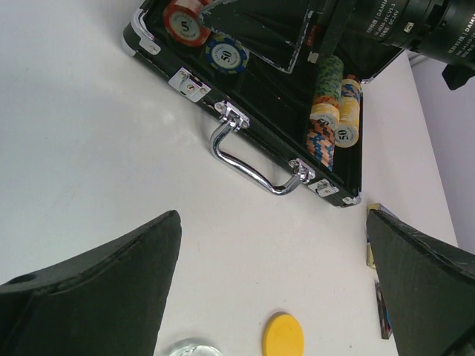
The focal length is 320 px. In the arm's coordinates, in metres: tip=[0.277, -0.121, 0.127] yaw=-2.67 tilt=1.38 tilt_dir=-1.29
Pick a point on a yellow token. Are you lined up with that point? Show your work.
Yellow token: pixel (283, 339)
Going straight down, the gripper lands at: (153, 253)
Offset right in the image ~ 0.132 m
Offset up in the image ~ -0.060 m
Image right, in the arm's axes = (cos(yaw), sin(yaw)) = (cos(-2.67), sin(-2.67)) = (-0.891, -0.454)
Image up, in the arm's axes = (-sin(yaw), cos(yaw)) = (0.454, -0.891)
Move = offset right * image right + offset up * image up = 0.132 * (-0.891, -0.454) + (-0.060) * (0.454, -0.891) = (-0.145, -0.006) m
Goal = tip + move = (0.277, -0.121) + (-0.145, -0.006) = (0.132, -0.127) m
Length of the move = sqrt((-0.145)**2 + (-0.006)**2) = 0.145 m
Lined up (within 0.02 m)? 0.145 >= 0.02, so no
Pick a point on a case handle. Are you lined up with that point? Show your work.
Case handle: pixel (235, 122)
Going straight down, the gripper lands at: (153, 253)
Offset right in the image ~ 0.039 m
Offset up in the image ~ 0.114 m
Image right, in the arm's axes = (cos(yaw), sin(yaw)) = (cos(-2.67), sin(-2.67)) = (-0.891, -0.454)
Image up, in the arm's axes = (-sin(yaw), cos(yaw)) = (0.454, -0.891)
Move = offset right * image right + offset up * image up = 0.039 * (-0.891, -0.454) + 0.114 * (0.454, -0.891) = (0.017, -0.119) m
Goal = tip + move = (0.277, -0.121) + (0.017, -0.119) = (0.294, -0.240) m
Length of the move = sqrt(0.017**2 + (-0.119)**2) = 0.120 m
Lined up (within 0.02 m)? 0.120 >= 0.02, so no
